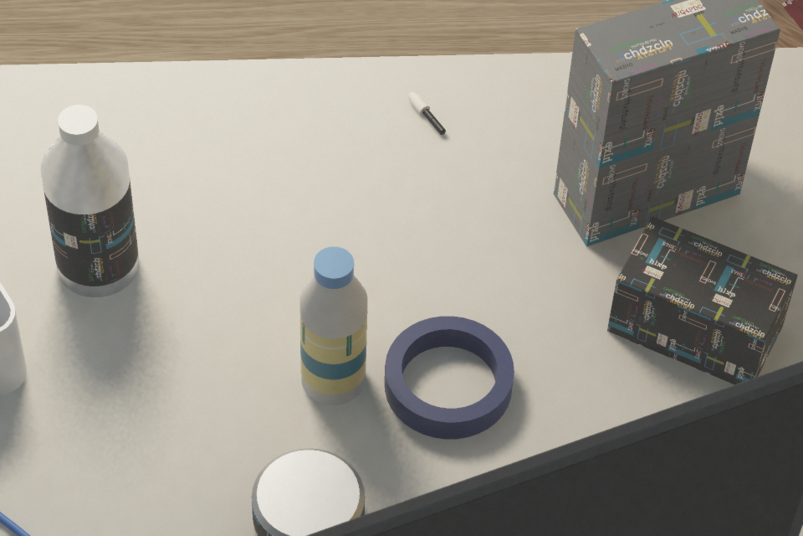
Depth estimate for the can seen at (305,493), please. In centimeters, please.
approx. 158 cm
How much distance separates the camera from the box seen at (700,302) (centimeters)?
approx. 165 cm
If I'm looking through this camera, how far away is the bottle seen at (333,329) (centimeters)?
approx. 159 cm
